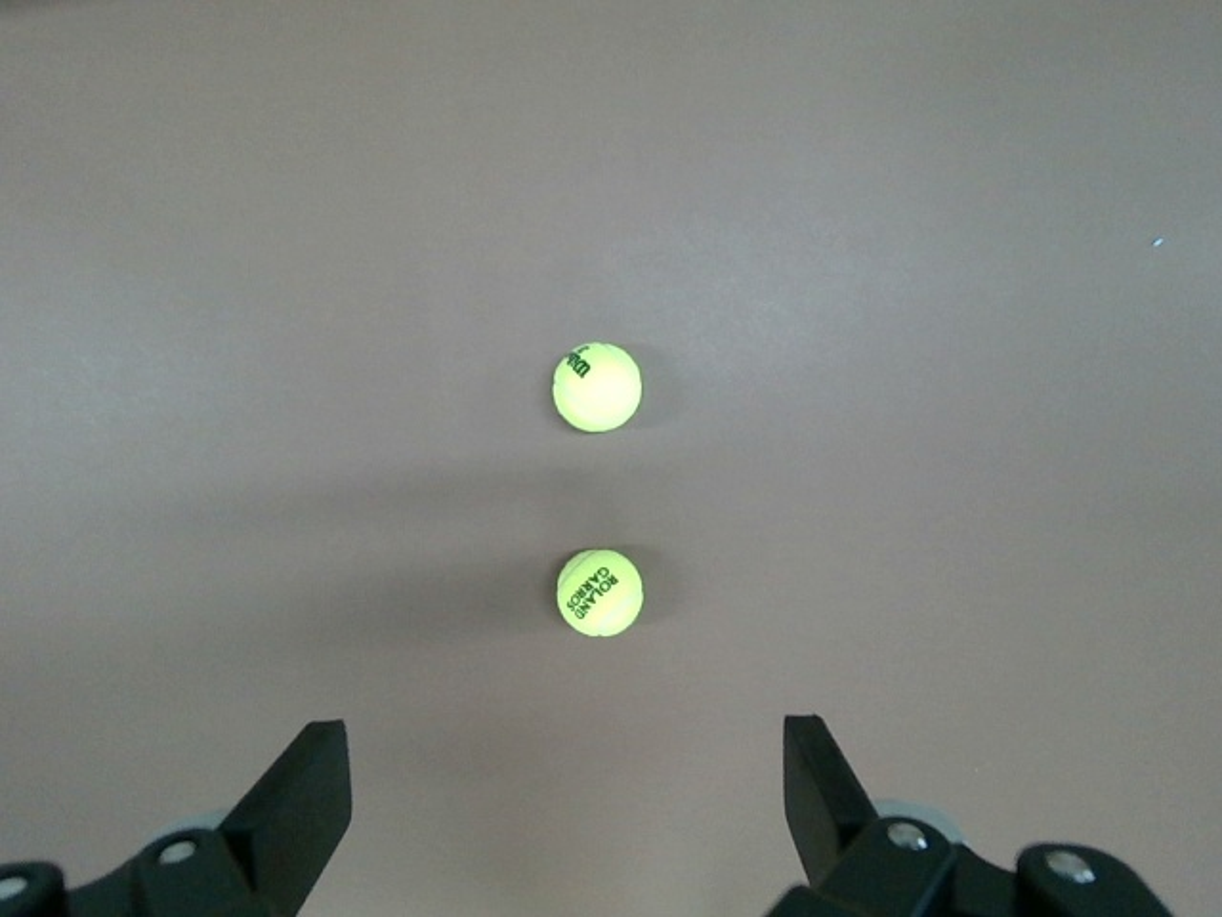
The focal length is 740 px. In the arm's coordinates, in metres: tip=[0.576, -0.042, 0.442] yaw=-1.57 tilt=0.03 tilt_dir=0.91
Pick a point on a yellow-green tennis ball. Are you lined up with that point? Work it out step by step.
Yellow-green tennis ball: at (600, 591)
Spot straight below the gripper: (611, 482)
Gap right in the picture: about -0.008 m
Gap up in the picture: about -0.076 m
Picture right, in the arm's axes = (cos(yaw), sin(yaw)) = (cos(-1.57), sin(-1.57)) = (0.001, -1.000)
Picture up, in the arm's axes = (-sin(yaw), cos(yaw)) = (1.000, 0.001)
Move = gap right * picture right + gap up * picture up = -0.008 * (0.001, -1.000) + (-0.076) * (1.000, 0.001) = (-0.076, 0.008) m
Goal = tip + move = (0.576, -0.042) + (-0.076, 0.008) = (0.500, -0.034) m
Length of the move = sqrt((-0.076)^2 + 0.008^2) = 0.076 m
Lined up (within 0.02 m)? 0.076 >= 0.02, so no
